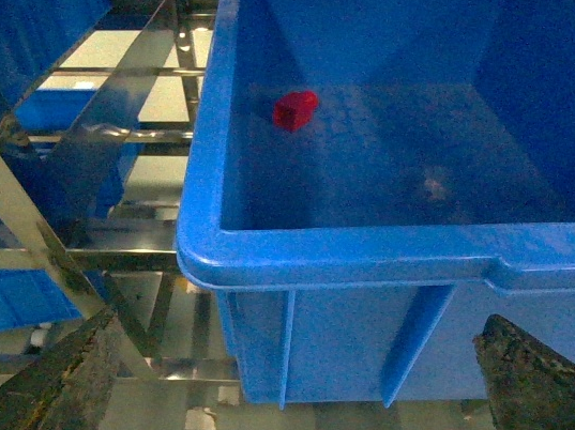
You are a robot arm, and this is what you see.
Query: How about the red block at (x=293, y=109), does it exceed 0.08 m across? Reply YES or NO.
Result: NO.
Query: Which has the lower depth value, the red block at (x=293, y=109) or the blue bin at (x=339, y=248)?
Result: The blue bin.
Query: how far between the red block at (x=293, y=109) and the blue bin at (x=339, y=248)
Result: Approximately 39.0 cm.
